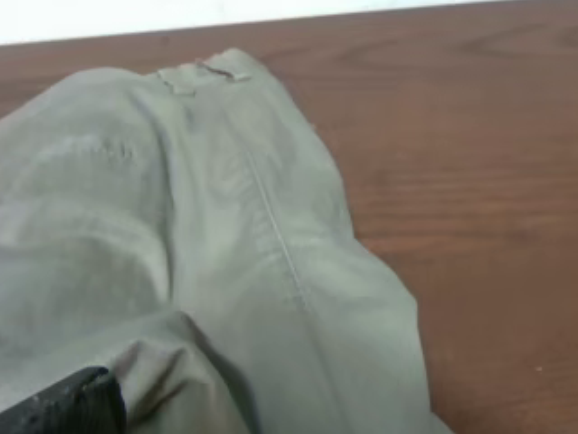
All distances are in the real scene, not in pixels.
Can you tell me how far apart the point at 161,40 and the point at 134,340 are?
461 millimetres

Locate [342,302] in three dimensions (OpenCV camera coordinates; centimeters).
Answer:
(2.0, 3.2, 22.0)

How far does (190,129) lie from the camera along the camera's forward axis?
0.29 metres

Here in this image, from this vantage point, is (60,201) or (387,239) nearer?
(60,201)

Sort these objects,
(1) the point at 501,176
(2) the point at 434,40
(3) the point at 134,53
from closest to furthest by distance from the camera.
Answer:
(1) the point at 501,176
(2) the point at 434,40
(3) the point at 134,53

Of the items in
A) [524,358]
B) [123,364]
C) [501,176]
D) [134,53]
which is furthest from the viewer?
[134,53]

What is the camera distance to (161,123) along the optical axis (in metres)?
0.30

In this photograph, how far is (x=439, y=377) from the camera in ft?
0.88

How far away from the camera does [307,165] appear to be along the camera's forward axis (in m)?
0.30

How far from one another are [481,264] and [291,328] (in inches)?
5.77

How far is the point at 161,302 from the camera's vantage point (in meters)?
0.24

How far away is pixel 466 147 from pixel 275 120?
15.4 cm

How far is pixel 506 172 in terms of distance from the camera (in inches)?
14.46

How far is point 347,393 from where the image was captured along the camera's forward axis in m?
0.20

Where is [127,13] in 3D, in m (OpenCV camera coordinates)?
(-0.154, -0.199, 0.601)

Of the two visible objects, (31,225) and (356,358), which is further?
(31,225)

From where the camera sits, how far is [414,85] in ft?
1.52

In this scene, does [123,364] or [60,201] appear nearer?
[123,364]

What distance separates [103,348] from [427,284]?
183mm

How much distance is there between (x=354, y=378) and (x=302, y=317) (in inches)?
1.14

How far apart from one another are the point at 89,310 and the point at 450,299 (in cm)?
17.4

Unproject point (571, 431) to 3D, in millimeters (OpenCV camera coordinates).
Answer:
(120, 92, 236)

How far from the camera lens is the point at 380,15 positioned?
1.893 ft
